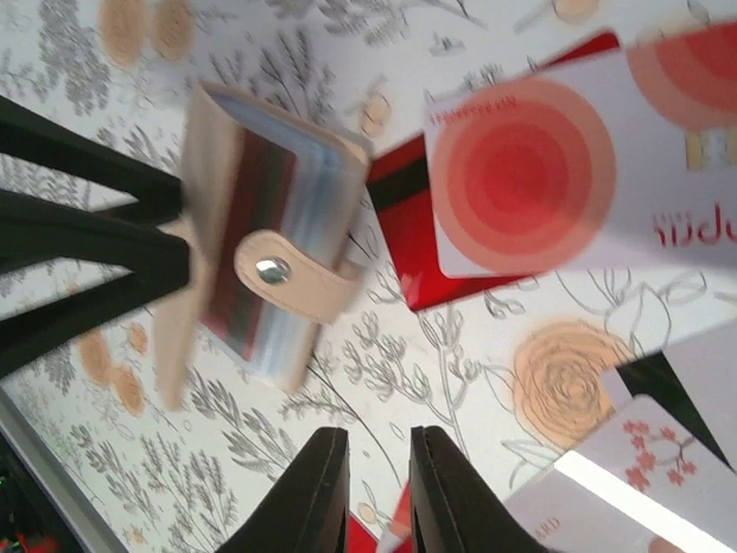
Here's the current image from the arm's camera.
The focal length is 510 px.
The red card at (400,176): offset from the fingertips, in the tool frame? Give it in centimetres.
Measured from the fingertips in gripper coordinates, the red card at (400,176) lies 0.4 centimetres right, 2.9 centimetres up and 9.3 centimetres forward.
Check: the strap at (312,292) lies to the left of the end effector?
yes
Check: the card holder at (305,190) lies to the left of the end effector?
yes
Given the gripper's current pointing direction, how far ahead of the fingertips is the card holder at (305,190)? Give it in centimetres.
Close to 8.1 centimetres.
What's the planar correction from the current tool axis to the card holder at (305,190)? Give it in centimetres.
Move the gripper 2.6 centimetres left and 2.7 centimetres up.
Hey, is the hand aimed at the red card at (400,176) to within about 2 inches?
yes
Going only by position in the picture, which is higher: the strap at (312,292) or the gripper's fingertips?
In the picture, the strap at (312,292) appears higher than the gripper's fingertips.
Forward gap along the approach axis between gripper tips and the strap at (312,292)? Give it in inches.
Estimated 2.7 inches.
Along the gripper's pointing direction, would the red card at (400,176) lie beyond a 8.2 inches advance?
no
